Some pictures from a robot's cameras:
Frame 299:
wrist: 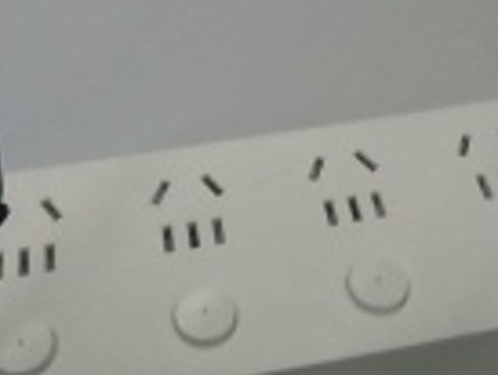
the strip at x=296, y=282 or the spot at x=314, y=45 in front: The strip at x=296, y=282
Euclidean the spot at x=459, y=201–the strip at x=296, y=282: 49mm
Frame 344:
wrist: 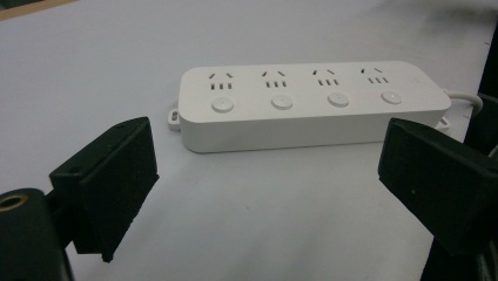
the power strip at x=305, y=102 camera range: 185mm
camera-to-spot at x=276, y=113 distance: 175mm
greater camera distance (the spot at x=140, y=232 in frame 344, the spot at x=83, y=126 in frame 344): The spot at x=83, y=126 in frame 344
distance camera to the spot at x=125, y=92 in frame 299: 277mm
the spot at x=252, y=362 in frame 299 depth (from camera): 186mm
